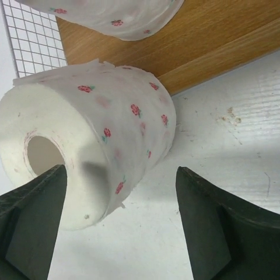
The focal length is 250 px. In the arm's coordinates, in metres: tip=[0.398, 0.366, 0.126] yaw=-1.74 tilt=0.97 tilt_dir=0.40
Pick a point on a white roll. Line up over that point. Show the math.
White roll: pixel (113, 129)
Going straight down, the gripper lands at: (196, 149)
Offset right in the picture: about -0.012 m
Offset up in the picture: about 0.023 m
Picture right, in the arm's axes = (cos(yaw), sin(yaw)) = (cos(-1.74), sin(-1.74)) = (-0.168, -0.986)
Picture up, in the arm's axes = (-sin(yaw), cos(yaw)) = (0.986, -0.168)
Move = offset right * picture right + offset up * picture up = -0.012 * (-0.168, -0.986) + 0.023 * (0.986, -0.168) = (0.025, 0.008) m
New position = tip + move = (0.398, 0.366) + (0.025, 0.008) = (0.423, 0.374) m
Distance to move = sqrt(0.025^2 + 0.008^2) = 0.026 m
Lined up to begin with (within 0.02 m)? 0.026 >= 0.02, so no
